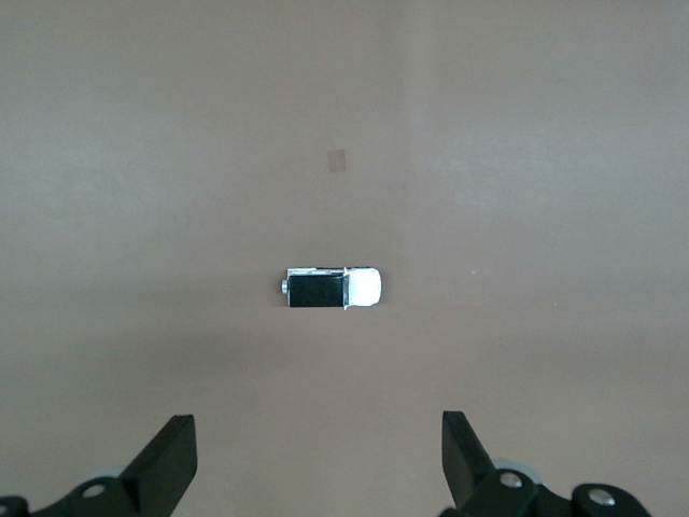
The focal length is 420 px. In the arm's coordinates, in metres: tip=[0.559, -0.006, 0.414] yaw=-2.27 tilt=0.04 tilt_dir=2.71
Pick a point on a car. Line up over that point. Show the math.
Car: pixel (346, 288)
Spot straight below the gripper: (337, 275)
Error right in the image ≈ 0.011 m
Error up in the image ≈ -0.017 m
Image right, in the arm's axes = (cos(yaw), sin(yaw)) = (cos(-2.27), sin(-2.27)) = (-0.644, -0.765)
Image up, in the arm's axes = (-sin(yaw), cos(yaw)) = (0.765, -0.644)
Move = error right * image right + error up * image up = 0.011 * (-0.644, -0.765) + (-0.017) * (0.765, -0.644) = (-0.020, 0.003) m
Goal = tip + move = (0.559, -0.006) + (-0.020, 0.003) = (0.539, -0.003) m
Length of the move = sqrt((-0.020)^2 + 0.003^2) = 0.02022 m
Lined up already (within 0.02 m)? 0.02022 >= 0.02, so no
